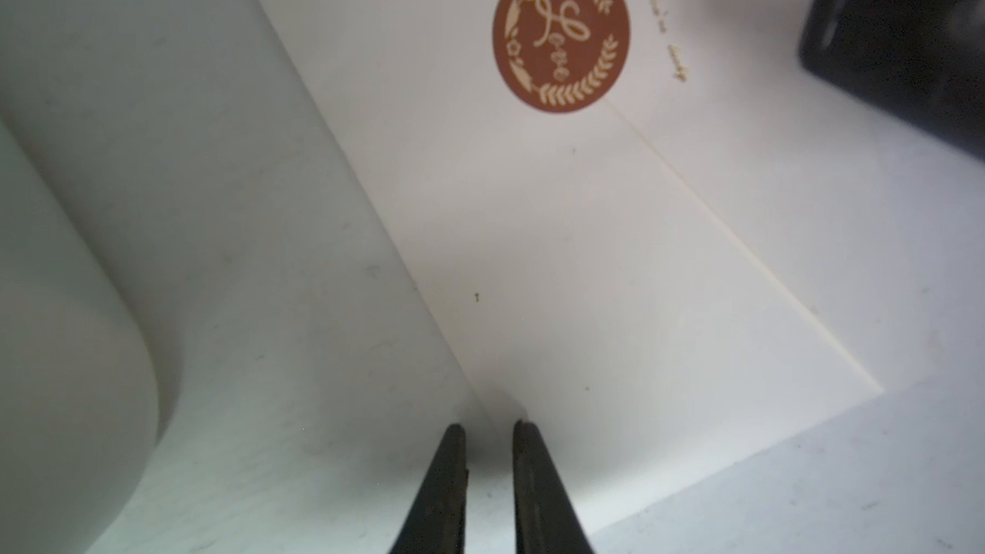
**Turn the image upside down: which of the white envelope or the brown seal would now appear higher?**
the white envelope

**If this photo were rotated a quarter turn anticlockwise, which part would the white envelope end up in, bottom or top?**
top

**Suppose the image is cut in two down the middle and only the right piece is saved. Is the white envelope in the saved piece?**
yes

